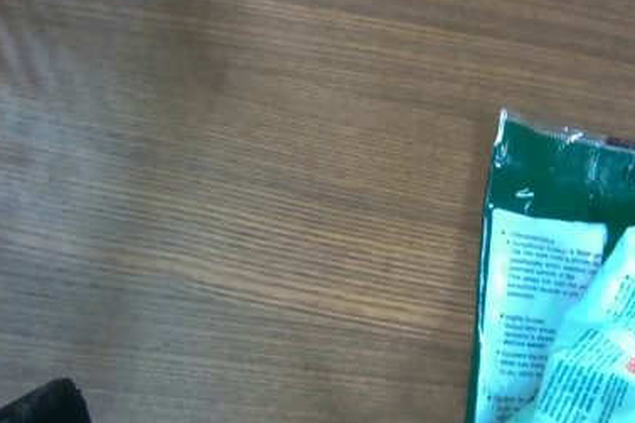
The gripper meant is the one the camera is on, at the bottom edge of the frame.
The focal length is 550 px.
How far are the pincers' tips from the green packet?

18.8 centimetres

